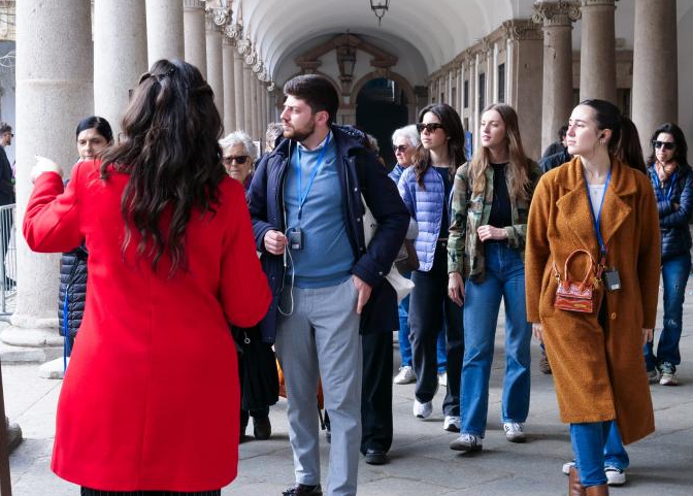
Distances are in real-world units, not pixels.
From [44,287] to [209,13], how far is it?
595 inches

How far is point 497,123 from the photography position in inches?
208

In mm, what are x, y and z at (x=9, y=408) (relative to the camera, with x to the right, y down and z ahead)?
(-1887, 901, 6224)

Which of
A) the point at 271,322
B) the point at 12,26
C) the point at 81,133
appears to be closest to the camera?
the point at 271,322

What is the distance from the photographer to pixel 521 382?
17.7 ft

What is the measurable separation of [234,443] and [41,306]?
4908 millimetres

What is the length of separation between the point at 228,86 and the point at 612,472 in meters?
20.0

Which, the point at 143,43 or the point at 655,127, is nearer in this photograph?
the point at 143,43

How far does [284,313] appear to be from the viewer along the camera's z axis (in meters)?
4.24

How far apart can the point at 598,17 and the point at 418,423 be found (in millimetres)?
11954

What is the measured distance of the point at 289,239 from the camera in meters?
4.21

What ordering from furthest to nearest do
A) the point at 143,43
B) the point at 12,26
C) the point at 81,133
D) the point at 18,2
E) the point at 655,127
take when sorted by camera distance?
the point at 12,26 → the point at 655,127 → the point at 143,43 → the point at 18,2 → the point at 81,133

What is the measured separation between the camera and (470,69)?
29.8 metres

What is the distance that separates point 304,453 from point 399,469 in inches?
31.4

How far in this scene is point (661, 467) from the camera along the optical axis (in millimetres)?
5011

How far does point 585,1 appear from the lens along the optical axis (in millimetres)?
16757

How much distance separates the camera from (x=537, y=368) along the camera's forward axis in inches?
292

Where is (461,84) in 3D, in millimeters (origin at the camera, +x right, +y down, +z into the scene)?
(3333, -4754, 32130)

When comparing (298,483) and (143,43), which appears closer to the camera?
(298,483)

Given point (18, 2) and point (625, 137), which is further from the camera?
point (18, 2)

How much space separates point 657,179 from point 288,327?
3.58m

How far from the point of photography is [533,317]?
170 inches

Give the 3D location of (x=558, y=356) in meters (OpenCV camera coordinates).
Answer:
(0.79, 0.40, 4.14)
